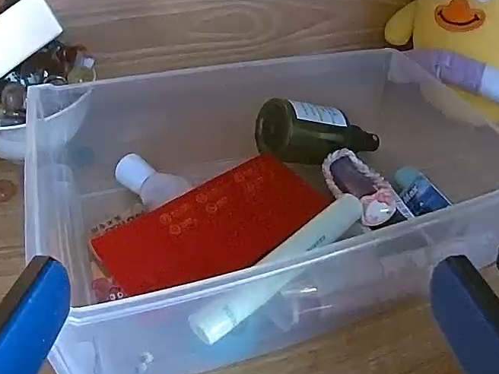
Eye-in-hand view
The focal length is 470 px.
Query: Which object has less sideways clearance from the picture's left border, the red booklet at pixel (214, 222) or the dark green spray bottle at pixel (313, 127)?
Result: the red booklet
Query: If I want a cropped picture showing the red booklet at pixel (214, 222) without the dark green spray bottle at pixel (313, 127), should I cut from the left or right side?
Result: right
